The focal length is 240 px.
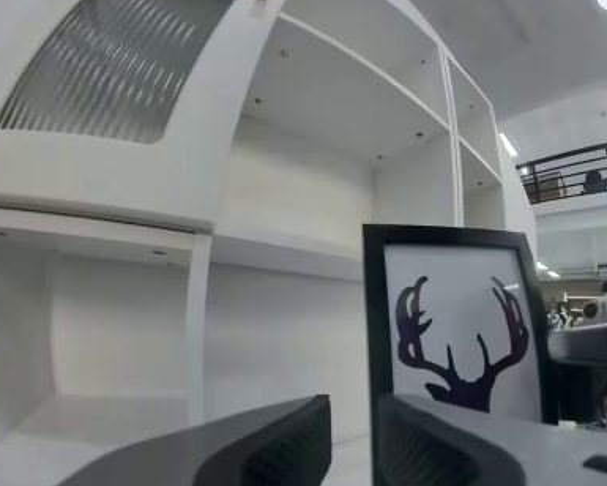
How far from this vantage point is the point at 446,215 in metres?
0.440

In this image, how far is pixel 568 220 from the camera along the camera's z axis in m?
2.377

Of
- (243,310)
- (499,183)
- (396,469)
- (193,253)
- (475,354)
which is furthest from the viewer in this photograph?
(499,183)

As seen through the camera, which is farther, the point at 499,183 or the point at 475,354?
the point at 499,183

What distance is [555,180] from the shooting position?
2742 mm

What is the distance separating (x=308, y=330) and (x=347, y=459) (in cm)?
37.8

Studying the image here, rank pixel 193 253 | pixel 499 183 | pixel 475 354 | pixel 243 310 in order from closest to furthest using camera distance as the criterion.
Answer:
1. pixel 475 354
2. pixel 193 253
3. pixel 243 310
4. pixel 499 183

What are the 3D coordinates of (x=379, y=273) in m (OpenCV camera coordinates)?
(0.054, 0.022, 0.164)

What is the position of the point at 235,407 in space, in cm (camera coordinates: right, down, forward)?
(-15.5, 33.2, 42.5)

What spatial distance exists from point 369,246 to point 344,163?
20.32 inches

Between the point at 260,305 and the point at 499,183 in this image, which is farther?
the point at 499,183

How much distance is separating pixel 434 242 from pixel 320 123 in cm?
43.7

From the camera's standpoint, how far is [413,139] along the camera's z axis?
50.2 centimetres

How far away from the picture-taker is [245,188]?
515mm

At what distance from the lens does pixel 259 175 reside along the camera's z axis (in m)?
0.532

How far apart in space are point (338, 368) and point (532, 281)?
50.0 cm

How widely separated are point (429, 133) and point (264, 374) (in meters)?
0.642

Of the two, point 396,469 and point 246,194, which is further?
point 246,194

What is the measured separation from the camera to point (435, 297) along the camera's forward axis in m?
0.153

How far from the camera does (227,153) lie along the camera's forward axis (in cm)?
24.9

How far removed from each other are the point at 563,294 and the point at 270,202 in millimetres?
7003

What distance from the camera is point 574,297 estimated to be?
10.792 feet

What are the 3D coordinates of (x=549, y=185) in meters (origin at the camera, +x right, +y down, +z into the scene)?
(4.177, -1.239, 2.838)
